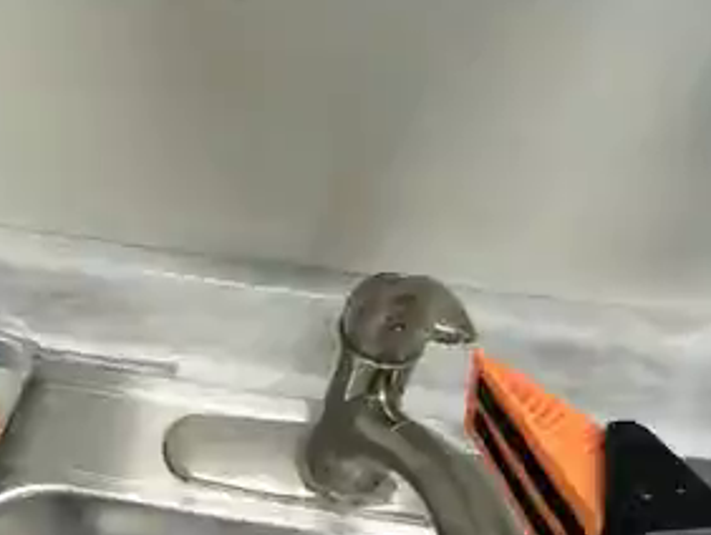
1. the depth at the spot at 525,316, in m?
Depth: 0.474 meters.
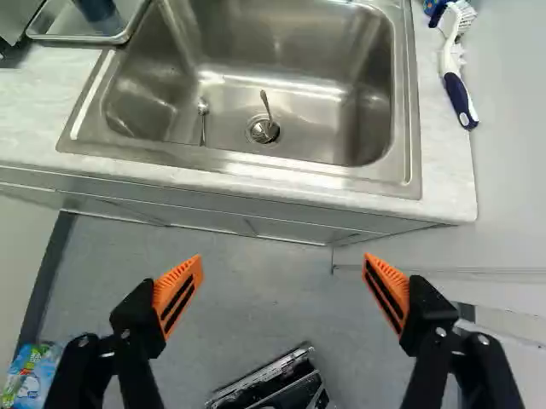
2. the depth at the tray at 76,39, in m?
Depth: 0.390 meters.
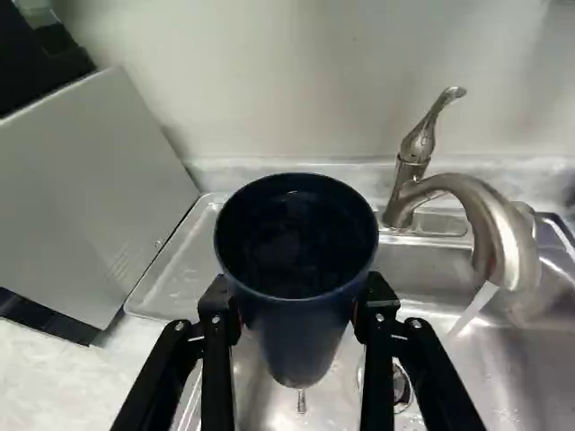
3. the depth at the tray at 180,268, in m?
Depth: 0.448 meters.
